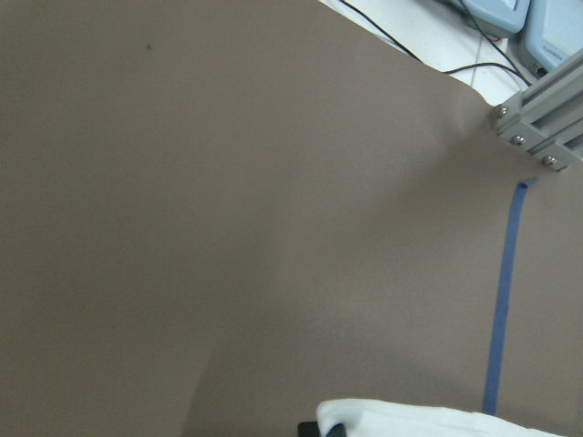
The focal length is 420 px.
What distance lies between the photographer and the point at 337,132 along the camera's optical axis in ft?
0.93

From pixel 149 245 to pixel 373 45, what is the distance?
0.23 meters

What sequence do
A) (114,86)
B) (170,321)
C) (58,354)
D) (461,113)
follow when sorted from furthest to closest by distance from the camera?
(461,113) > (114,86) > (170,321) > (58,354)

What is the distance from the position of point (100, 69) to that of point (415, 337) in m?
0.24

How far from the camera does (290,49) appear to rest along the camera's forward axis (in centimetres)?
29.7

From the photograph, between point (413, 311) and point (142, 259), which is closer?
point (142, 259)

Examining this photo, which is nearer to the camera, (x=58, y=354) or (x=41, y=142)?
(x=58, y=354)

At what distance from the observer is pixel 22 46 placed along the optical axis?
9.01 inches

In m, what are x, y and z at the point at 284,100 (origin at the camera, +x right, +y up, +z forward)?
(-0.005, 0.079, 0.279)

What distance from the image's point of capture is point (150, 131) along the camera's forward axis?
0.778 ft

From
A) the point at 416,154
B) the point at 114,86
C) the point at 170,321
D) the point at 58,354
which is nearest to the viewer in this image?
the point at 58,354

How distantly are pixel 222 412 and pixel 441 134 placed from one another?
9.59 inches

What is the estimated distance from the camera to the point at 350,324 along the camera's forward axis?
23.7 cm

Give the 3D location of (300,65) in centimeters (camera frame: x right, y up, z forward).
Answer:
(0.6, 10.8, 29.5)

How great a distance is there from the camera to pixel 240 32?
0.29m

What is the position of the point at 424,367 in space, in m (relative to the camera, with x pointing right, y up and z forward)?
(0.076, -0.084, 0.244)

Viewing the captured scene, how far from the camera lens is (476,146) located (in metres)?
0.33

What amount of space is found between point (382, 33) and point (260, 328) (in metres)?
0.41

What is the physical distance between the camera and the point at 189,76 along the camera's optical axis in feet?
0.85

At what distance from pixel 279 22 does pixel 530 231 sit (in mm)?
240

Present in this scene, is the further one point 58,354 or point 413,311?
point 413,311

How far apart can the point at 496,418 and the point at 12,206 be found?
0.894 feet

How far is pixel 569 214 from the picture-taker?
33.7 centimetres
